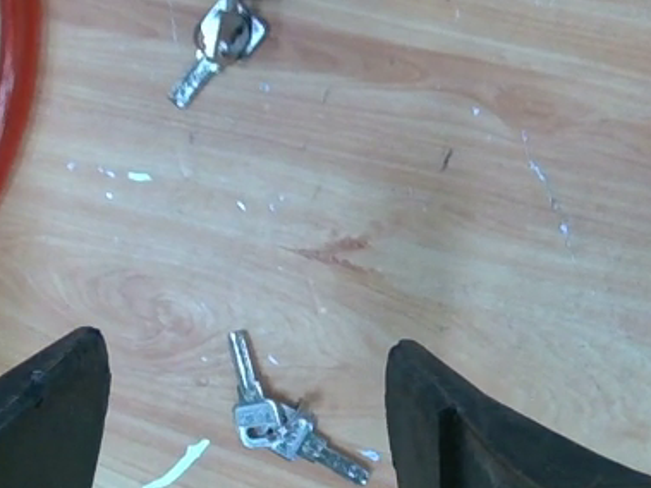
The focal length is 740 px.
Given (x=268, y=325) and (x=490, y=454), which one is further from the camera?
(x=268, y=325)

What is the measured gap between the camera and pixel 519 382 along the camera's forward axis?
0.797 ft

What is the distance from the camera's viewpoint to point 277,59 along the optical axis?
0.24 meters

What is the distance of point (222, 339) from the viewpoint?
0.843 feet

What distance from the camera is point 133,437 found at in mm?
266

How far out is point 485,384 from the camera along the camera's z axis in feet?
0.80

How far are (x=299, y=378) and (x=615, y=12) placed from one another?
15.2cm

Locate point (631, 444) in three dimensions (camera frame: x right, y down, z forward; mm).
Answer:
(97, 64, 240)

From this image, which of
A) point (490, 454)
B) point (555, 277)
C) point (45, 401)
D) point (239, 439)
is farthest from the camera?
point (239, 439)

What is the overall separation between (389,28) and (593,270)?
0.10 meters

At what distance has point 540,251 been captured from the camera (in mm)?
238

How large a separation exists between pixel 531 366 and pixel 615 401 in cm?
2.8

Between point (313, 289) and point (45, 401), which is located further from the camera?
point (313, 289)

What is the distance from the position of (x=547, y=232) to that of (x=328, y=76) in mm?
85

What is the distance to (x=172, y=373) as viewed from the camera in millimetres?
261

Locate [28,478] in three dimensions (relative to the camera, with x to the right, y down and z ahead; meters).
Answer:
(-0.041, 0.033, 0.099)

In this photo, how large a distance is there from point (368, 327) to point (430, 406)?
0.477 feet

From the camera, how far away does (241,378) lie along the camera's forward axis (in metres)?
0.26

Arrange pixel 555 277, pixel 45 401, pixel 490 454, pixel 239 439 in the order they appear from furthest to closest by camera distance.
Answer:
pixel 239 439 > pixel 555 277 > pixel 45 401 > pixel 490 454

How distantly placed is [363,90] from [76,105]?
0.10m

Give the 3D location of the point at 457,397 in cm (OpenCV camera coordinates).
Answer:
(1.8, 2.2, 10.5)

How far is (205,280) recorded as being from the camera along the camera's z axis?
10.06 inches
